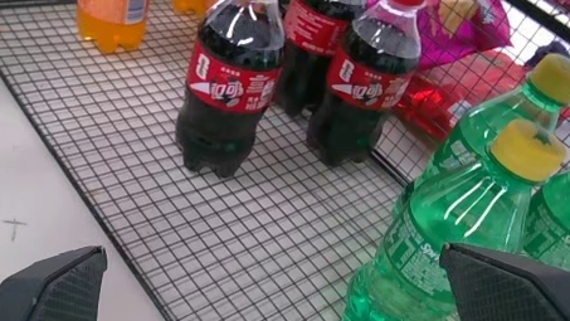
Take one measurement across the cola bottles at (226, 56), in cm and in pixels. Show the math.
Real span: about 5.9 cm
Endpoints: (192, 48), (280, 70)
Apparent span = sqrt((280 - 192)^2 + (70 - 48)^2) = 91 px
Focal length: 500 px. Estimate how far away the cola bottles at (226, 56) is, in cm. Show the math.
Distance = focal length * real span / apparent span = 500 * 5.9 / 91 = 32.4 cm
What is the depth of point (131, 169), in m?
0.370
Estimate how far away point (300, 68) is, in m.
0.420
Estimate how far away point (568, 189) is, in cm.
30.0
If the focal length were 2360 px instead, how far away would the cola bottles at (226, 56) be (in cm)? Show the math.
Distance = focal length * real span / apparent span = 2360 * 5.9 / 91 = 153.0 cm
